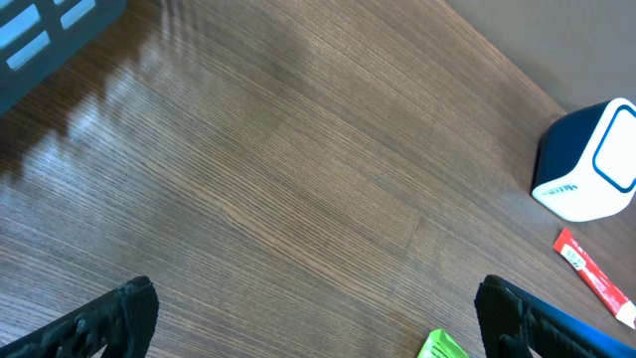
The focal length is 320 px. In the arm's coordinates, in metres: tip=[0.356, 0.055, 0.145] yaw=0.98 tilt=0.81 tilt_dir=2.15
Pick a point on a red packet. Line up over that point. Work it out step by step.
Red packet: at (566, 247)
Spot straight below the gripper: (233, 278)
Offset right in the image ≈ 0.401 m
Offset up in the image ≈ 0.036 m
Image right, in the arm's axes = (cos(yaw), sin(yaw)) = (cos(0.98), sin(0.98)) = (0.557, 0.830)
Image up, in the arm's axes = (-sin(yaw), cos(yaw)) = (-0.830, 0.557)
Move = offset right · image right + offset up · image up = 0.401 · (0.557, 0.830) + 0.036 · (-0.830, 0.557) = (0.193, 0.353) m
New position = tip + move = (0.356, 0.055) + (0.193, 0.353) = (0.549, 0.408) m
Distance to move = √(0.193² + 0.353²) = 0.402 m
Lined up before the move (within 0.02 m)? 0.402 ≥ 0.02, so no
